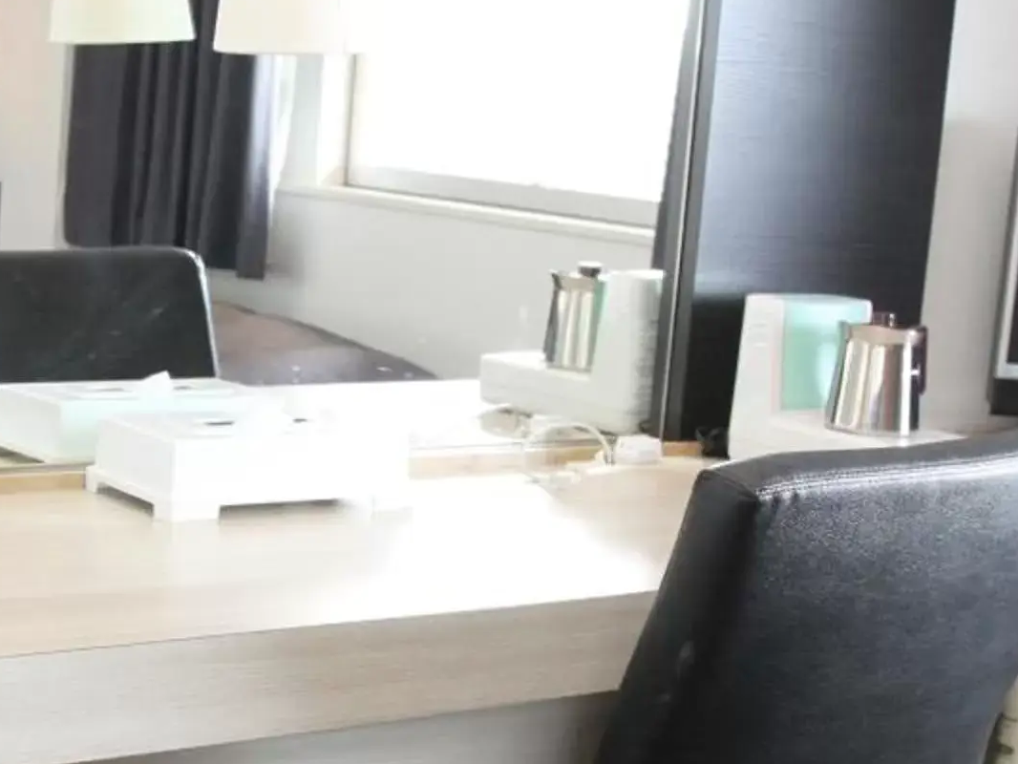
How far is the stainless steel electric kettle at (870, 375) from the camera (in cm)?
246.9
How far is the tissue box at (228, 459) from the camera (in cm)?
217.2
